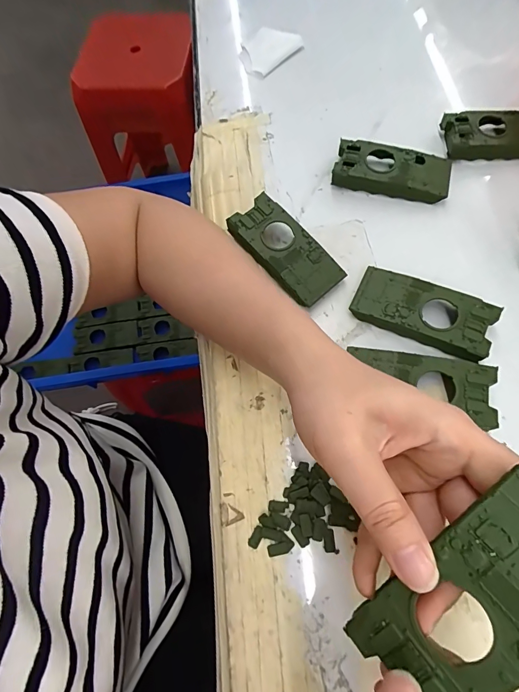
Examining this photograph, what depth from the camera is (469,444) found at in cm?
15.4

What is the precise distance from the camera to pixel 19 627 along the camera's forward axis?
0.191 metres

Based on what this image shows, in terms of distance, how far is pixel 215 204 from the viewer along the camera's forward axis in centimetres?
36.0

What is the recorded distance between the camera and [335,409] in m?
0.165

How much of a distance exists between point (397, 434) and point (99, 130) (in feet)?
3.719

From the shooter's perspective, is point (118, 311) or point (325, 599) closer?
point (325, 599)

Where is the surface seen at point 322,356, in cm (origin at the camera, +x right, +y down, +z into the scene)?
(3.3, 0.5, 19.2)

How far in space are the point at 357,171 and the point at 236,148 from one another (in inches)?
5.04

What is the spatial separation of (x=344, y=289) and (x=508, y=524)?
0.216 m

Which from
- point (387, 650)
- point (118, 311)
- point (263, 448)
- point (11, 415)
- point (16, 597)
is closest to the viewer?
point (387, 650)

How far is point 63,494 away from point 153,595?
0.178 m

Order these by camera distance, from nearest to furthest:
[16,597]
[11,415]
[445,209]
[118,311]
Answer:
[16,597] < [11,415] < [445,209] < [118,311]

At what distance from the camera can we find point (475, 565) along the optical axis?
0.137 metres

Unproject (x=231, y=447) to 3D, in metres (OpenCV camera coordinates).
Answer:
(-0.021, 0.076, 0.279)

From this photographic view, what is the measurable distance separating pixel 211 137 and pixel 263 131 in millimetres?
57

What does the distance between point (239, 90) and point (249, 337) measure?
0.324 m

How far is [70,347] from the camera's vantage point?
2.025ft

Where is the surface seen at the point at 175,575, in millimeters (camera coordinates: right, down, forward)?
(-82, 223, 359)

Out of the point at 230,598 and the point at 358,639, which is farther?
the point at 230,598

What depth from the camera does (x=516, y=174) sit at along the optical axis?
0.348 m

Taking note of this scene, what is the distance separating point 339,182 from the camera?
1.149 ft

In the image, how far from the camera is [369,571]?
0.534 ft
